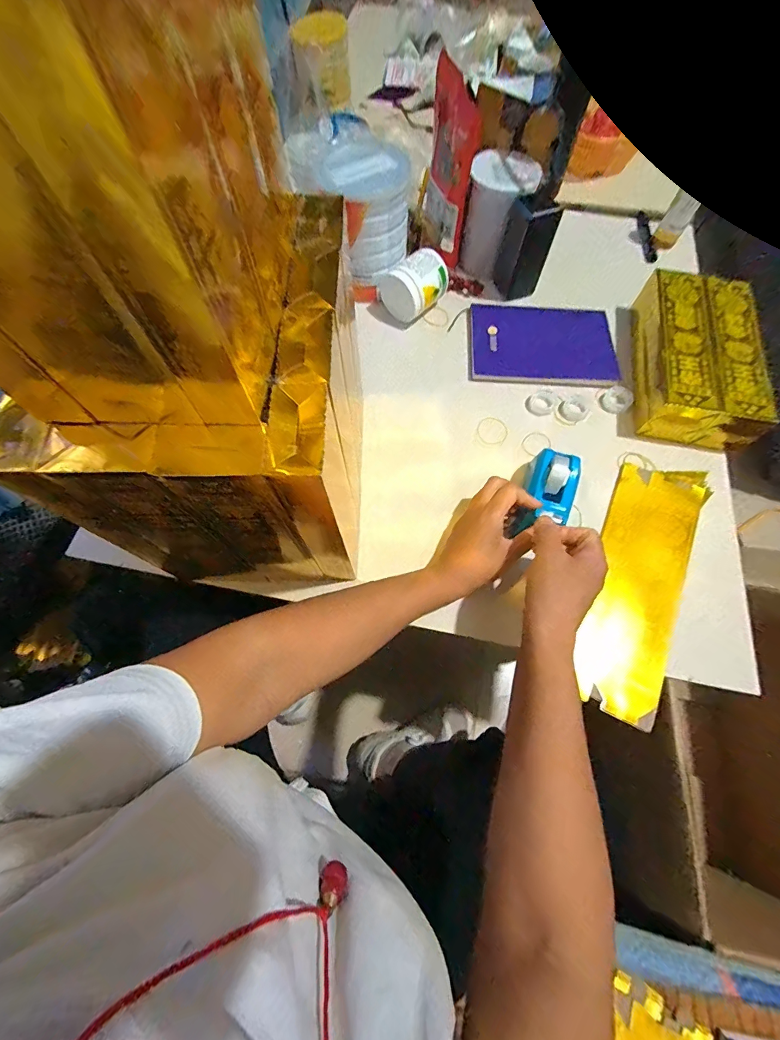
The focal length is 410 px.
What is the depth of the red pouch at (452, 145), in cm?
60.4
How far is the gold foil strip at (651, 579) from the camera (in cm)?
48.0
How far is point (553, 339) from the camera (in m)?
0.610
